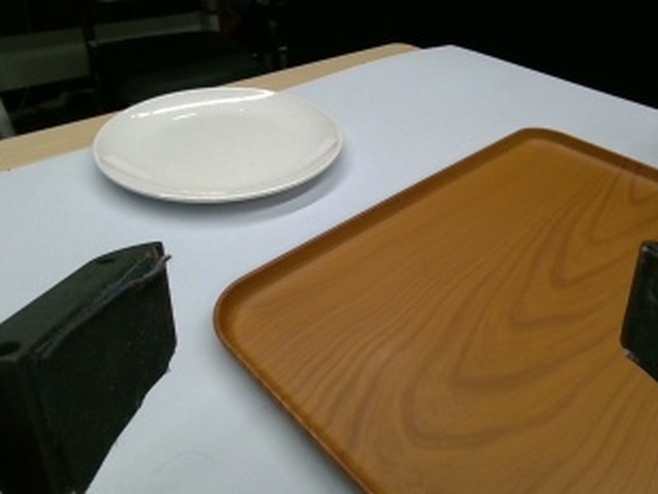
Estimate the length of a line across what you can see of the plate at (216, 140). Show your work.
True span ≈ 19.5 cm
Edge pixels: (92, 144), (340, 144)
Span in pixels = 340 - 92 = 248 px
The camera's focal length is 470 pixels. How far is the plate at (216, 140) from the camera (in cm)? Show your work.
Distance from the camera = focal length × true span / span in pixels = 470 × 19.5 / 248 = 37.0 cm
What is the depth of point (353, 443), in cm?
20.3
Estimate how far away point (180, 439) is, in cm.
20.2
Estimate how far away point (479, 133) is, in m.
0.465
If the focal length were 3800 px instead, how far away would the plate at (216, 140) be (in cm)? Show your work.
Distance from the camera = focal length × true span / span in pixels = 3800 × 19.5 / 248 = 298.8 cm
